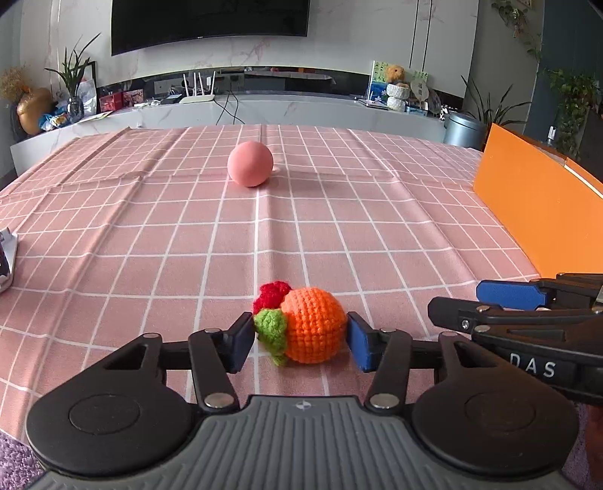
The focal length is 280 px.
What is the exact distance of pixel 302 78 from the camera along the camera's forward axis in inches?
59.23

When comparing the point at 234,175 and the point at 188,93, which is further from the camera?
the point at 188,93

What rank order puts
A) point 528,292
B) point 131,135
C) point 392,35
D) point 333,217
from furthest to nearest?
point 392,35 > point 131,135 > point 333,217 > point 528,292

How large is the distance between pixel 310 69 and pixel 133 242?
1684 mm

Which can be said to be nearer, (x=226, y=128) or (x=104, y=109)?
(x=226, y=128)

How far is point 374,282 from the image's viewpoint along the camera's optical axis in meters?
0.215

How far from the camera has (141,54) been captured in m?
1.232

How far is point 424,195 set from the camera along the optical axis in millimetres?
347

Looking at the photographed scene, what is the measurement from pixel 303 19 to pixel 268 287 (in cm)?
166.8

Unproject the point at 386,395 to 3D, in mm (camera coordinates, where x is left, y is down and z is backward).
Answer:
(-21, 35, -62)

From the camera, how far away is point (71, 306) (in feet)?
0.534

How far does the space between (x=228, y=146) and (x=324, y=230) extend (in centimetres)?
27.0

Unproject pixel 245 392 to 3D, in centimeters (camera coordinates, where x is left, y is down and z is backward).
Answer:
(3.2, 7.7, -13.9)

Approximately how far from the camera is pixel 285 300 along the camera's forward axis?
142 mm

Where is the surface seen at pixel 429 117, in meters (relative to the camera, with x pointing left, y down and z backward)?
(-0.787, -0.844, -1.484)

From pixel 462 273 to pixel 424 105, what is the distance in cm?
173.5

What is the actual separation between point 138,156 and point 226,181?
0.206 metres

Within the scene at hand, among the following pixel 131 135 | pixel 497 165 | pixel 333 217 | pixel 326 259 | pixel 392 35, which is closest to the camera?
pixel 326 259

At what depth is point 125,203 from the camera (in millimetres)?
275

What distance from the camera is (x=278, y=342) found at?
0.128 meters

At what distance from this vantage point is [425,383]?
14.9 centimetres

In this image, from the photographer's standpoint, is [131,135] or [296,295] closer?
[296,295]

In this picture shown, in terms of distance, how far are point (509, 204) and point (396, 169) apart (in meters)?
0.182
